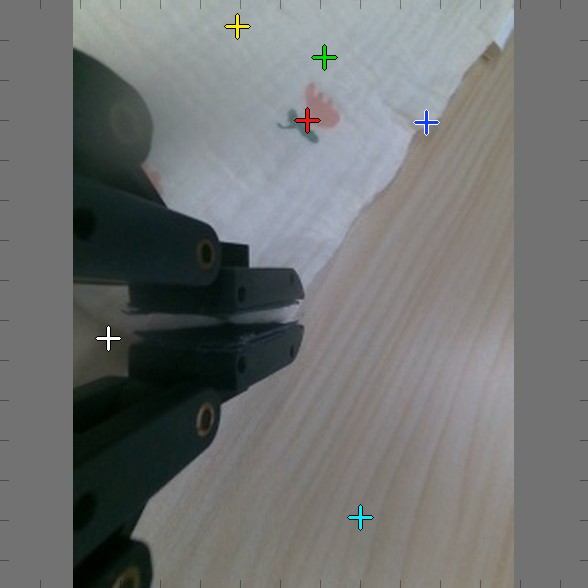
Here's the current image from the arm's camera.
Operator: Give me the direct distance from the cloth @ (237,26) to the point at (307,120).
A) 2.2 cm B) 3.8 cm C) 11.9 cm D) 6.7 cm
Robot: B
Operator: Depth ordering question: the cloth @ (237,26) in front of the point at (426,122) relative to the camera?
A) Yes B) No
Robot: A
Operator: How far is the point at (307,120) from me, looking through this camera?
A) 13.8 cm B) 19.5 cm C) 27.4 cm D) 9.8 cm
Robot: A
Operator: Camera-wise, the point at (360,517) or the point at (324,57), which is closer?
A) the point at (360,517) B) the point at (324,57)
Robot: A
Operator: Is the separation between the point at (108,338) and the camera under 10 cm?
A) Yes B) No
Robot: A
